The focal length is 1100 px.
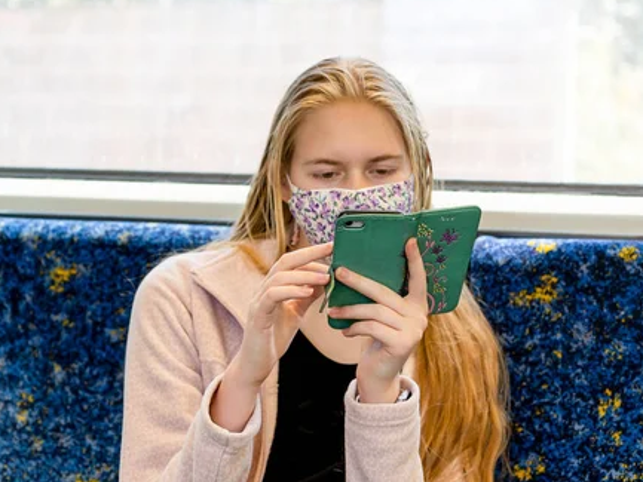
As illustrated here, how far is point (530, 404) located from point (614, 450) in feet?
0.45

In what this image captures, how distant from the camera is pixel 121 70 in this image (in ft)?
6.56

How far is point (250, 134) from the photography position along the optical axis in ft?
6.46

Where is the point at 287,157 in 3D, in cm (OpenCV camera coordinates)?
(-5, -12, 155)

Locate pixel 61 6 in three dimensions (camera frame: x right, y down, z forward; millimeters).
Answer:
(-476, -430, 2008)

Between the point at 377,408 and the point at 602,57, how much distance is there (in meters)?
0.80

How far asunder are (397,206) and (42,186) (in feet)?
2.67

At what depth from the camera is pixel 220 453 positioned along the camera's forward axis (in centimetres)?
135

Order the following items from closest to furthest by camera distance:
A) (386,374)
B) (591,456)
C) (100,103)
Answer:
(386,374)
(591,456)
(100,103)

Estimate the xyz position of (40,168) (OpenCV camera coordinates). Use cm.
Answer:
(-52, -14, 205)

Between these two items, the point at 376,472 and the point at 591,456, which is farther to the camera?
the point at 591,456

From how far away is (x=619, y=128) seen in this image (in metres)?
1.84

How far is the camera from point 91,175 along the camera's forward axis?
2.01 metres

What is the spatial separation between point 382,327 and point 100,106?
0.94m

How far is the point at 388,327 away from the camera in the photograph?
50.8 inches

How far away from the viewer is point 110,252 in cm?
184

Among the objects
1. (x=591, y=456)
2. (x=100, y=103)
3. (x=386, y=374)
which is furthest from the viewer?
(x=100, y=103)

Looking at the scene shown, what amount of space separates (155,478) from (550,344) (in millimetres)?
638

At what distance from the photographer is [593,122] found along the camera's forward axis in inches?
72.7

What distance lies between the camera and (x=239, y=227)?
1.66 meters

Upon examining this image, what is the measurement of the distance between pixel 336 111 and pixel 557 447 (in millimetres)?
618

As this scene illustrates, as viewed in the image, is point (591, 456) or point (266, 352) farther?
point (591, 456)

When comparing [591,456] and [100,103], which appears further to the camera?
[100,103]
